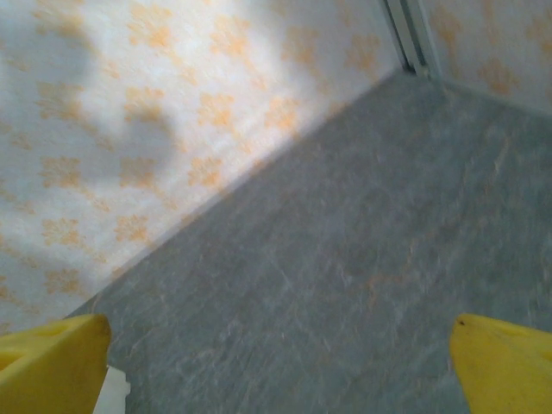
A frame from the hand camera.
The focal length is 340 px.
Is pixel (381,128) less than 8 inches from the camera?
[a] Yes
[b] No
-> b
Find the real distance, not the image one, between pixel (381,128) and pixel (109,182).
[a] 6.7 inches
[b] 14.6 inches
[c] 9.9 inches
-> b
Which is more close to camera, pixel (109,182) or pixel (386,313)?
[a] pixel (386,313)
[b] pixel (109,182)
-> a
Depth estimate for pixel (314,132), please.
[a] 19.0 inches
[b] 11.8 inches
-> a
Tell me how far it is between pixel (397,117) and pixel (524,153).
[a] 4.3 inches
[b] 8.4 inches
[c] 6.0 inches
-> c
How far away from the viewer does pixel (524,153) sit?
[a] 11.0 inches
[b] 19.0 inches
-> a
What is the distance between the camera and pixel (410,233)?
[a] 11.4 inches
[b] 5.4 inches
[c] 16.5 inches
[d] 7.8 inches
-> a
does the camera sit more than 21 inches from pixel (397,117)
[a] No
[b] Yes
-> a
